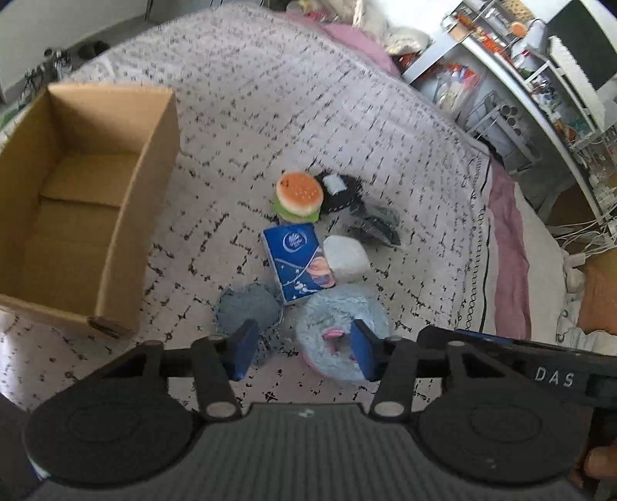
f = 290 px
Prompt: Tell me the distance between the camera and the burger toy @ [299, 197].
Response: about 28 cm

Prompt: Where along the depth axis is the surface at [429, 281], counting from the camera?
Response: about 35 cm

Prompt: Let me know the depth of the blue tissue pack @ [297, 262].
Response: about 26 cm

Prompt: Checking: how far is the white foam block @ [345, 258] from my camera right now?
Response: about 28 cm

